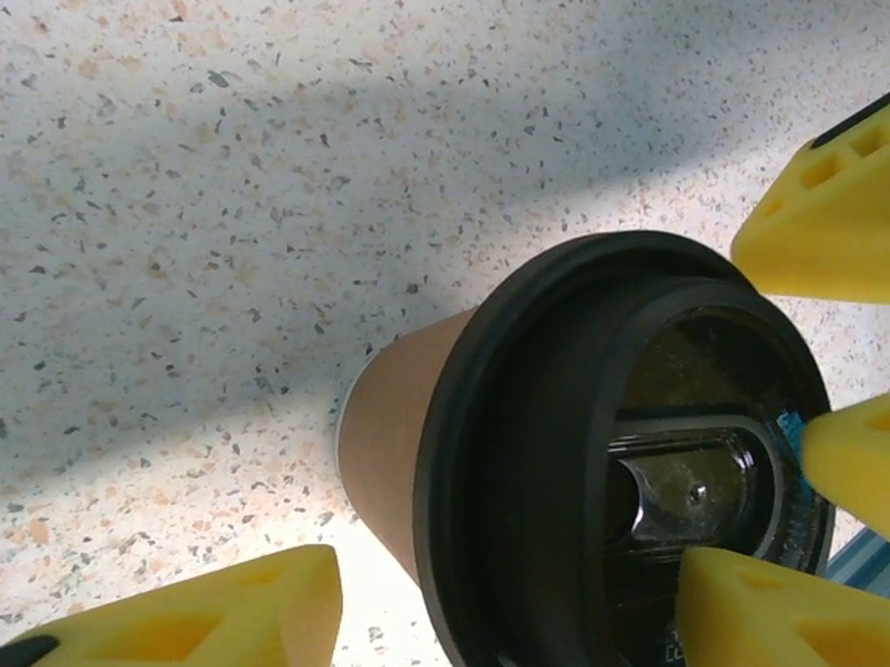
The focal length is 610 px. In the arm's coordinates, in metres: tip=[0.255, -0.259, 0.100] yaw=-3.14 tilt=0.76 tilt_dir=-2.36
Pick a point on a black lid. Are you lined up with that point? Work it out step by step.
Black lid: at (625, 348)
Going straight down, the gripper lands at: (506, 577)
Offset right in the image ~ 0.007 m
Offset up in the image ~ 0.034 m
Image right, in the arm's axes = (cos(yaw), sin(yaw)) = (cos(-3.14), sin(-3.14)) = (-1.000, -0.002)
Image up, in the arm's axes = (-sin(yaw), cos(yaw)) = (0.002, -1.000)
Move = offset right * image right + offset up * image up = 0.007 * (-1.000, -0.002) + 0.034 * (0.002, -1.000) = (-0.007, -0.034) m
Target = tip + move = (0.255, -0.259) + (-0.007, -0.034) = (0.248, -0.293) m
Distance to move = sqrt((-0.007)**2 + (-0.034)**2) = 0.035 m
Lined up (within 0.02 m)? 0.035 >= 0.02, so no
